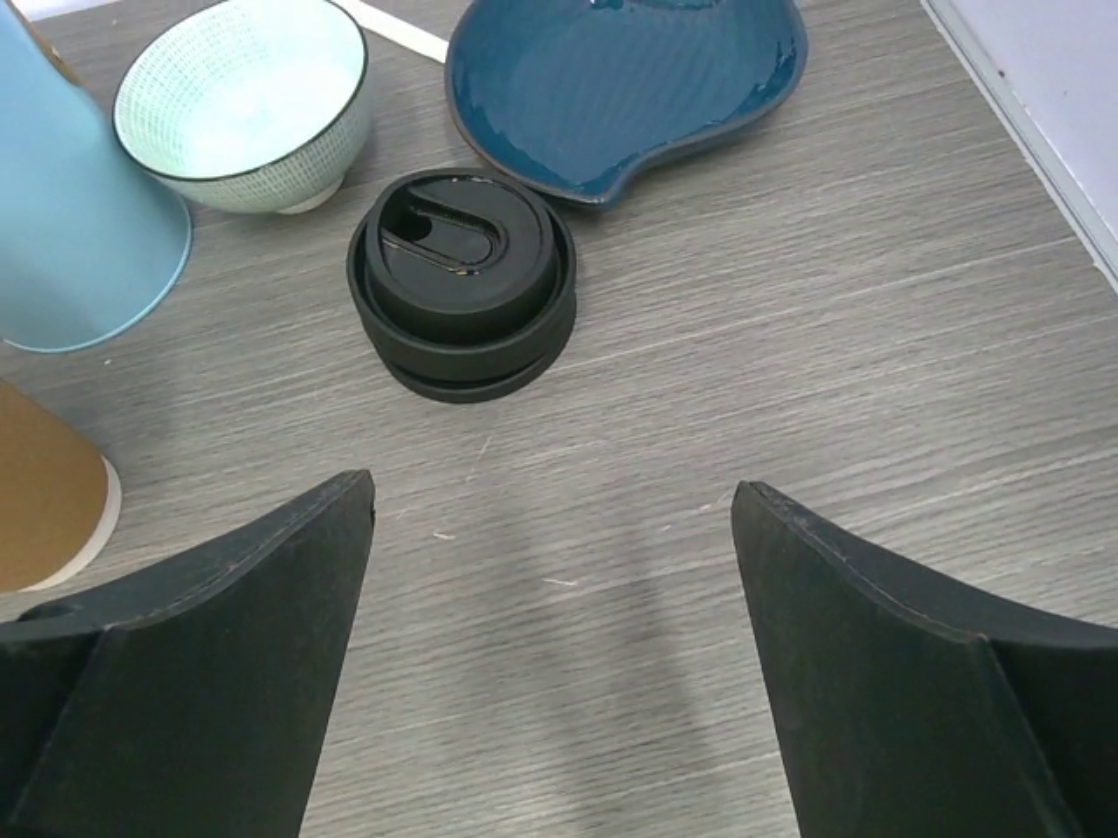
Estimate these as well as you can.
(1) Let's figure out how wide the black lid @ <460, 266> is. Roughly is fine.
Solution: Best guess: 8 centimeters.
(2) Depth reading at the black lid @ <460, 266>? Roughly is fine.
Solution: The camera is 25 centimeters from the black lid @ <460, 266>.
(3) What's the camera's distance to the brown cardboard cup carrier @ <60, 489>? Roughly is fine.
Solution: Maybe 24 centimeters.
